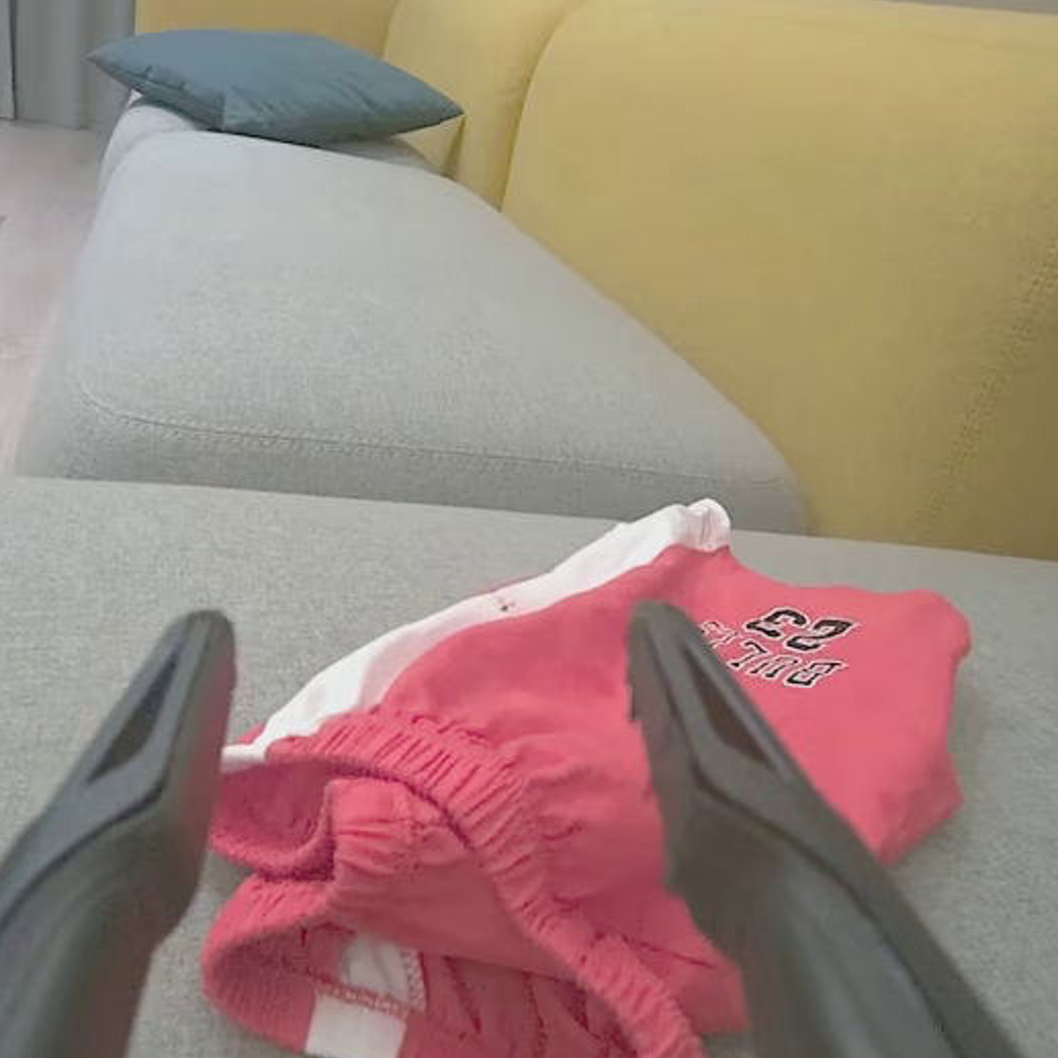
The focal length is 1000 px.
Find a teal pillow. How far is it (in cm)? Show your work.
Location: (273, 84)
Endpoints: (116, 79), (443, 95)
Size in pixels = √((443 - 116)² + (95 - 79)²) = 327 px
Actual size ≈ 57.4 cm
Depth = focal length · actual size / size in pixels = 1000 · 57.4 / 327 = 175.5 cm
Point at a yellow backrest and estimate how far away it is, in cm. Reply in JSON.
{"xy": [983, 228], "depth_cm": 67.1}
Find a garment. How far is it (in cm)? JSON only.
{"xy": [455, 944], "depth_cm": 22.0}
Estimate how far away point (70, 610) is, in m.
0.348
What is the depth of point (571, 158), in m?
1.385
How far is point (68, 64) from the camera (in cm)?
341.1
